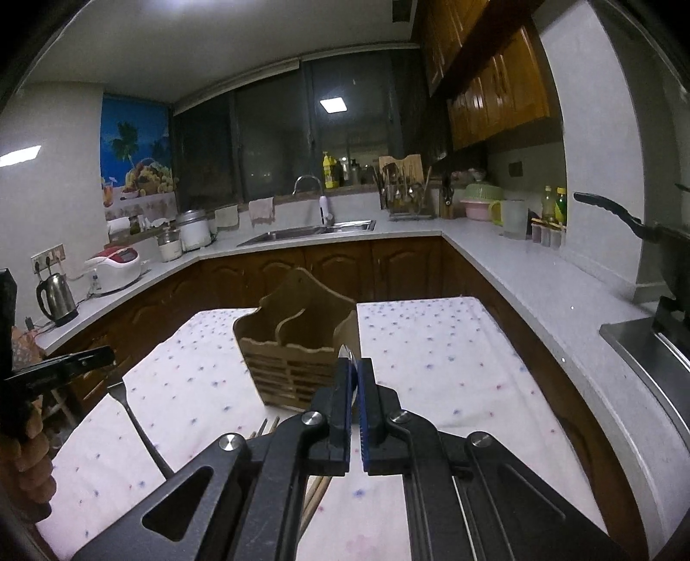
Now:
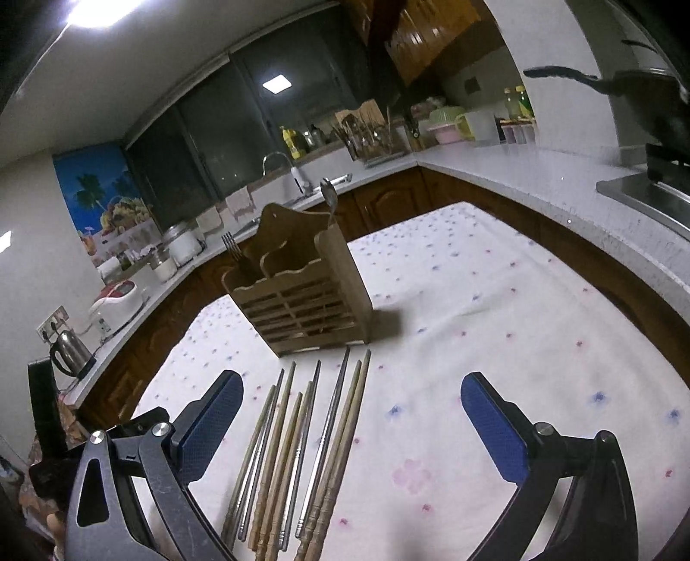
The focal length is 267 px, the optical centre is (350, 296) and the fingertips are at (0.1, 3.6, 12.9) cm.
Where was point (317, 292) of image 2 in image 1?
[321, 373]
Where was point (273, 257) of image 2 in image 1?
[289, 323]
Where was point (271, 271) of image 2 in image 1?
[284, 338]
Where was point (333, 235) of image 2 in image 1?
[351, 324]
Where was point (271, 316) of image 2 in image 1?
[270, 373]
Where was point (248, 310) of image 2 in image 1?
[249, 359]
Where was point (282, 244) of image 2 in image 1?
[300, 311]
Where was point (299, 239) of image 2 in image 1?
[318, 311]
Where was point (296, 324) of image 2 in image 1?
[290, 388]
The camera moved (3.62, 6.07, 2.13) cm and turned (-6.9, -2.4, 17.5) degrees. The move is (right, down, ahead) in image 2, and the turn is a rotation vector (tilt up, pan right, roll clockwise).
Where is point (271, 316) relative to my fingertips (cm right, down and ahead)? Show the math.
In image 1: (270, 373)
Lens distortion: too large to triangulate
Estimated depth ~ 31.8 cm
Right of the camera ~ -9.7 cm
Down from the camera ~ 2.5 cm
Offset = (right, down, depth) - fingertips = (-9.7, 2.5, 31.8) - (0.1, 3.6, 12.9) = (-9.8, -1.1, 18.9) cm
Between the fingers? no
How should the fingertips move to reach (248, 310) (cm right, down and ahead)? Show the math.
In image 1: (249, 359)
Lens distortion: too large to triangulate
Estimated depth ~ 31.9 cm
Right of the camera ~ -12.9 cm
Down from the camera ~ 1.7 cm
Offset = (right, down, depth) - fingertips = (-12.9, 1.7, 31.9) - (0.1, 3.6, 12.9) = (-13.0, -1.9, 19.0) cm
Between the fingers? no
